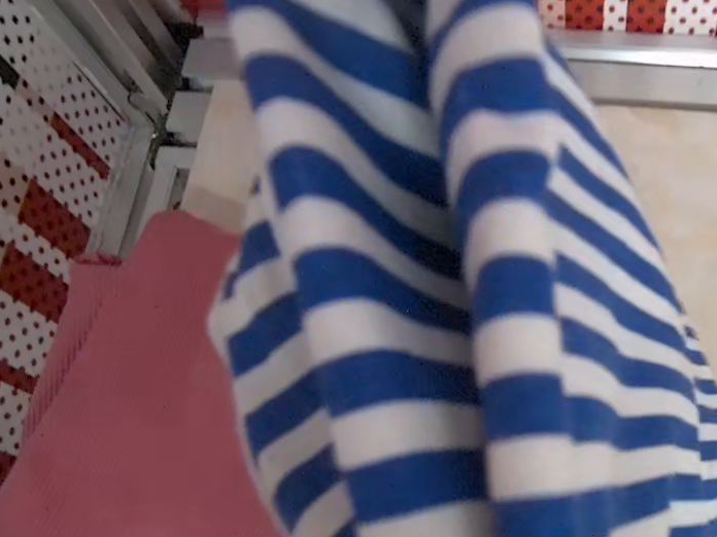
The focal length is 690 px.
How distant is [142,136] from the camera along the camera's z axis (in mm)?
399

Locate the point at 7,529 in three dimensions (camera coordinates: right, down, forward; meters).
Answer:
(-0.111, 0.083, 0.262)

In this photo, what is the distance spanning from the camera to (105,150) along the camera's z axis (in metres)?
0.41

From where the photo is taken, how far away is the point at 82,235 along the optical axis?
398mm

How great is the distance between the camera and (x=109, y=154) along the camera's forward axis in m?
0.41

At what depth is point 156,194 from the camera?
0.36 m

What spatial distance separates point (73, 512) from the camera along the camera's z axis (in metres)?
0.26

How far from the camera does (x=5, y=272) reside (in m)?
0.36

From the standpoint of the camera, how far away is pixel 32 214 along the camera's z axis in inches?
14.57

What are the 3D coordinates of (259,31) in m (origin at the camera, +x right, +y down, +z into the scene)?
(-0.007, -0.018, 0.068)

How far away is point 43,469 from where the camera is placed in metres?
0.27
